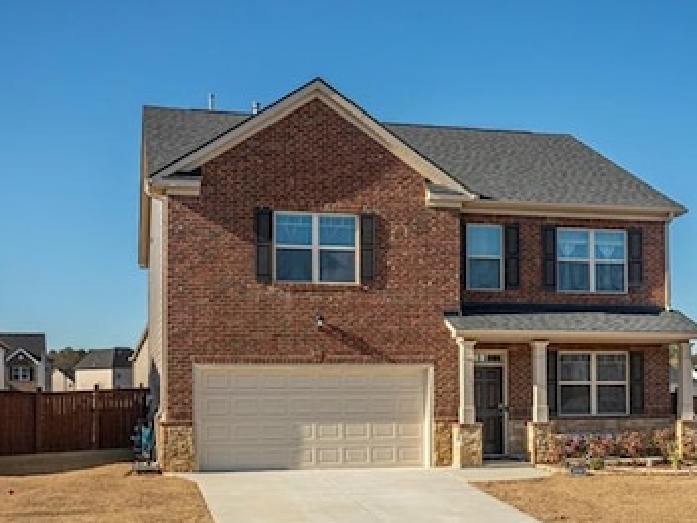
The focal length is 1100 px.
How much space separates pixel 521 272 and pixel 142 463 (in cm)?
933

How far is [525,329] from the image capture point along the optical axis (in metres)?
23.7

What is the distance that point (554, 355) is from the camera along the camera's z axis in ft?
81.6

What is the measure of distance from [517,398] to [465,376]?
1.72 m

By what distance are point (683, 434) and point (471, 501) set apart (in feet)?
28.1

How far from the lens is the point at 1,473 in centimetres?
2201

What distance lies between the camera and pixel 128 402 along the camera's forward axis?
29.3m

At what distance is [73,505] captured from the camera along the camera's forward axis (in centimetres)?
1724

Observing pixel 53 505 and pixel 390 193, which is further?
pixel 390 193

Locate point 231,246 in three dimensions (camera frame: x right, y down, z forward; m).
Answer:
(-2.37, -0.30, 22.87)

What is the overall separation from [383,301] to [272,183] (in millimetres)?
3399

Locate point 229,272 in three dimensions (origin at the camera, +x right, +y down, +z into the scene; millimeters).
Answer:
(-2403, 234, 22804)

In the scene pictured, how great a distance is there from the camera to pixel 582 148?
94.9ft

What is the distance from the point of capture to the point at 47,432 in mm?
27748

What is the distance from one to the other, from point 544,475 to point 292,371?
18.4ft

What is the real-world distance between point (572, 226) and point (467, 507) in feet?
31.8

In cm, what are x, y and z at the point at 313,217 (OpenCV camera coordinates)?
(-73, -91, 2343)

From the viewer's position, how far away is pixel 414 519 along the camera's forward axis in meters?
16.6

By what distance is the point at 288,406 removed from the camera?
2296 cm

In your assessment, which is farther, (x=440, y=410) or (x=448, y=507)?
(x=440, y=410)
